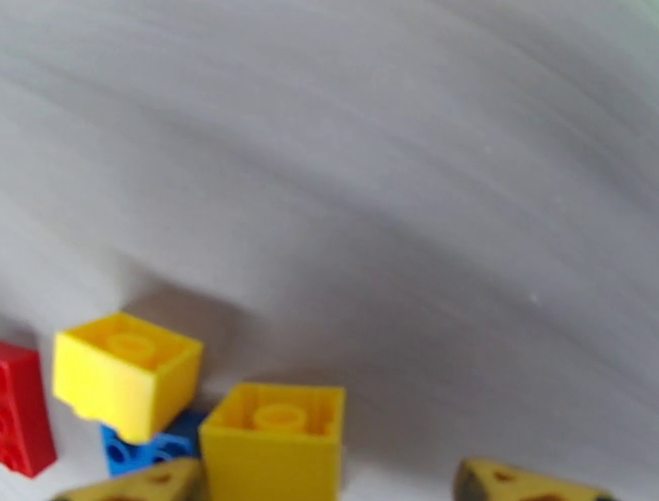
How far does the camera sit from point 493,163 (inches)? -> 4.3 in.
What depth does the camera see point 410,479 at (inches)? -> 4.5 in.
How far does the camera sit from point 439,234 (inches)? -> 4.3 in.
From the camera, how far is point 364,103 (inches)? -> 4.4 in.
How far back from the lens is point 424,219 (inches)? -> 4.4 in.
Guess how far point 263,233 is from the lens. Give it in inches. -> 4.5 in.
Tell me how far into the scene point 112,465 sits, measured from the camera. Give it in inches. -> 3.9 in.
